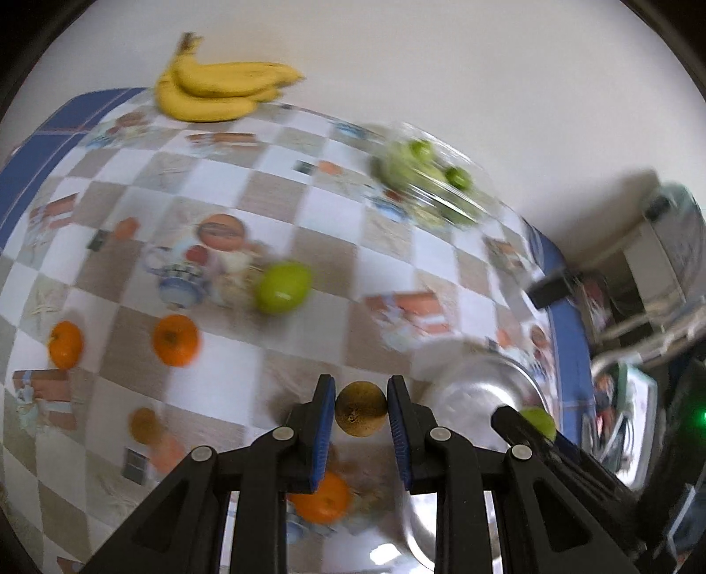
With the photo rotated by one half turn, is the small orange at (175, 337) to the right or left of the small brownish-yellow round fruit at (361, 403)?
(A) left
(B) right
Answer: B
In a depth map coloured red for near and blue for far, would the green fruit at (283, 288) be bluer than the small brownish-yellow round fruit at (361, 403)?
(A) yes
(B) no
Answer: A
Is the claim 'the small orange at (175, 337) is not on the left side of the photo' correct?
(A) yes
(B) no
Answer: B
